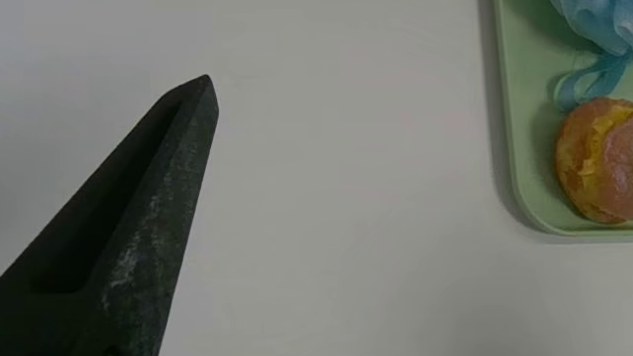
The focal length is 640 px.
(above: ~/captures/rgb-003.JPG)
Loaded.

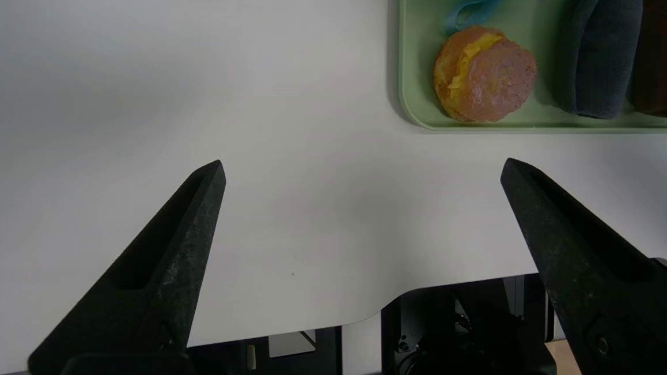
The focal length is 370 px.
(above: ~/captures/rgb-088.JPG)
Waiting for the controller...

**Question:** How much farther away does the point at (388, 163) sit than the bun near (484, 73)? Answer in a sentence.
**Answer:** With the bun near (484, 73) set to zero depth, the point at (388, 163) sits at 4.4 centimetres.

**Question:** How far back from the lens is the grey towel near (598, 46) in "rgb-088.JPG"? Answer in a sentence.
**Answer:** The depth of the grey towel near (598, 46) in "rgb-088.JPG" is 29.9 centimetres.

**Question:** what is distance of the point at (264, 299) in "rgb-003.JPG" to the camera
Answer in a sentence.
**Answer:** Seen from the camera, the point at (264, 299) in "rgb-003.JPG" lies at a depth of 33.5 centimetres.

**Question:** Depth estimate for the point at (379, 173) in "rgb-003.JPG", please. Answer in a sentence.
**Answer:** Seen from the camera, the point at (379, 173) in "rgb-003.JPG" lies at a depth of 35.7 centimetres.

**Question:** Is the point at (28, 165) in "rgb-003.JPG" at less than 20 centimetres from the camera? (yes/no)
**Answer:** no

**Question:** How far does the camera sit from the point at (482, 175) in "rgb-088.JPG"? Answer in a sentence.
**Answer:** Relative to the camera, the point at (482, 175) in "rgb-088.JPG" sits at a depth of 34.0 centimetres.

